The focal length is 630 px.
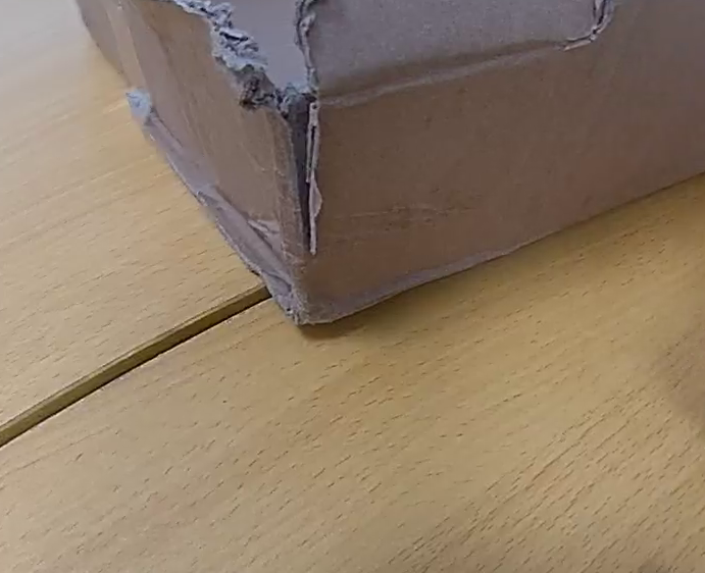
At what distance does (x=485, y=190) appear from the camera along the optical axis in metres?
0.149

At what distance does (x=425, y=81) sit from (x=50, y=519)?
121 millimetres

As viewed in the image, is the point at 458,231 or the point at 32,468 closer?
the point at 32,468

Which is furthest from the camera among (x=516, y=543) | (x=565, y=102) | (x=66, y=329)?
(x=66, y=329)

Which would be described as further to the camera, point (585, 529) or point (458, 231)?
point (458, 231)

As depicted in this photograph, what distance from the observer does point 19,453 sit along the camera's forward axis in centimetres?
13.3

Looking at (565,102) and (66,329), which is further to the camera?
(66,329)

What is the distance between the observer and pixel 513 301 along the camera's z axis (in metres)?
0.161

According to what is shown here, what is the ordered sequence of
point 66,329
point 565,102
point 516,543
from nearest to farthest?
point 516,543 → point 565,102 → point 66,329

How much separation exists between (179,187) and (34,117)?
125 mm

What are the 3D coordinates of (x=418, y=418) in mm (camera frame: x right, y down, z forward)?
(15, 29, 136)

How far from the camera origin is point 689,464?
0.402 ft

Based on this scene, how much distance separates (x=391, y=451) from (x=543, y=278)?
0.069 meters

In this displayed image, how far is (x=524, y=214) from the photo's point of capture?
166 millimetres

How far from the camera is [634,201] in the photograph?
7.63 inches

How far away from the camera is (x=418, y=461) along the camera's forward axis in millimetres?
128

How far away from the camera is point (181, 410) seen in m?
0.141

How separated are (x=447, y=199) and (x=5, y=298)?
0.445 feet

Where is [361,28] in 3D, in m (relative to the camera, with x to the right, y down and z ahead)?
(0.001, -0.047, 0.106)

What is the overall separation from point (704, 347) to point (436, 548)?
0.305 ft

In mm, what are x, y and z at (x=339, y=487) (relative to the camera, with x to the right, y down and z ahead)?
(-3, 41, 124)

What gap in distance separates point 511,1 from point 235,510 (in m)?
0.117

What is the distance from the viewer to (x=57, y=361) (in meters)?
0.154
